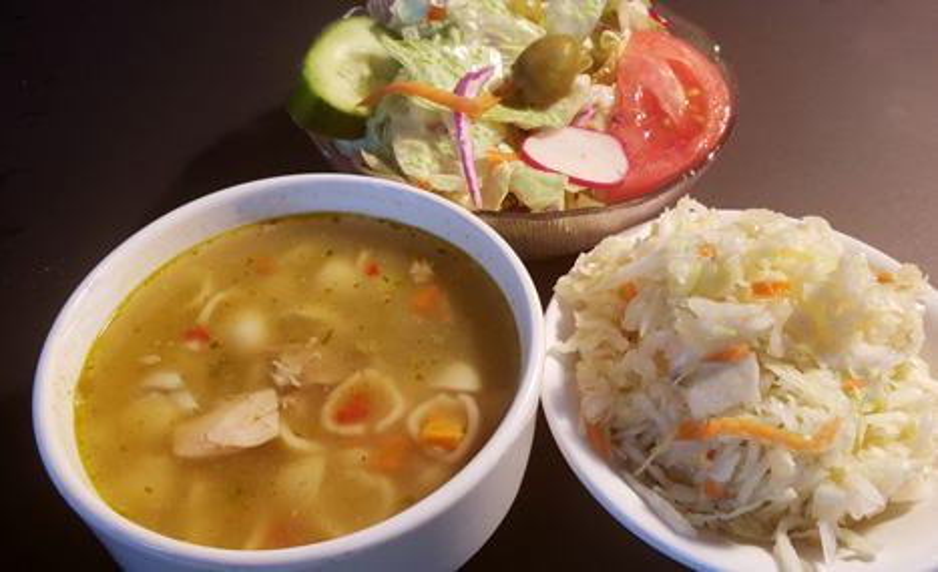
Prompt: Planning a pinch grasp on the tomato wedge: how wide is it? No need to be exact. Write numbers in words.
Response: Three centimetres.

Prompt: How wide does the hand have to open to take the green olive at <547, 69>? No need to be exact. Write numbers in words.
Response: Two centimetres.

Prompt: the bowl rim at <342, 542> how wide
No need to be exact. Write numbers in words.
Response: Eleven centimetres.

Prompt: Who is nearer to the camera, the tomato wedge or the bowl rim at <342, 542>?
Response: The bowl rim.

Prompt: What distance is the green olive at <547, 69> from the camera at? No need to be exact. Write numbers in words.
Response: Thirty-seven centimetres.

